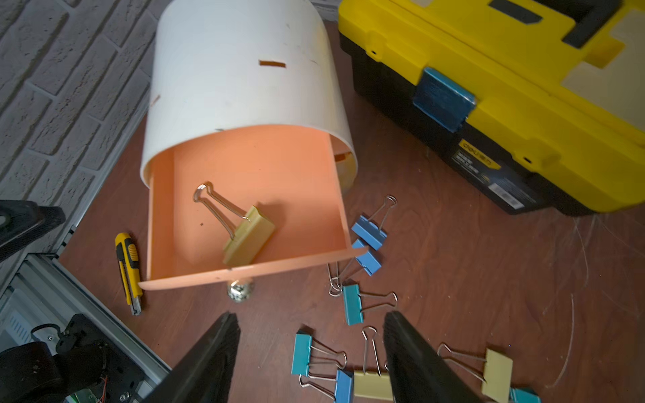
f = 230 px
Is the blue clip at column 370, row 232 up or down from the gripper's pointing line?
down
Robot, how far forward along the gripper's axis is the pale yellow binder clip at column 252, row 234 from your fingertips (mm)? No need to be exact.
108
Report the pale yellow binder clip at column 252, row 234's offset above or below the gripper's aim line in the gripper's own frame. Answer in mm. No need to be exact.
down 31
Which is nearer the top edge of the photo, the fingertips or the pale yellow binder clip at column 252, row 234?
the pale yellow binder clip at column 252, row 234
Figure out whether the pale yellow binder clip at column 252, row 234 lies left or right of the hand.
left
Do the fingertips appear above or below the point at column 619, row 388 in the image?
above
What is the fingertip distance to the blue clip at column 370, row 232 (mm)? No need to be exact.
280
